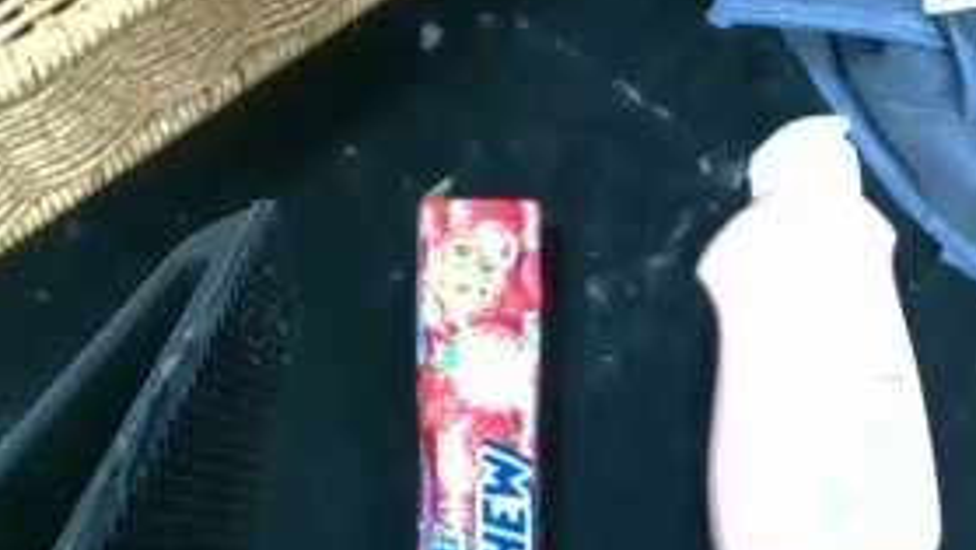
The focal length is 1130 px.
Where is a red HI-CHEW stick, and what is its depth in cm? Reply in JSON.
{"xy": [481, 282], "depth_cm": 27.4}
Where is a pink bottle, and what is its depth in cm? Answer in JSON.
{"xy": [823, 460], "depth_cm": 26.2}
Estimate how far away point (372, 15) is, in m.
0.30
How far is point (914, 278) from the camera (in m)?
0.31
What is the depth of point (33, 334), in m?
0.27
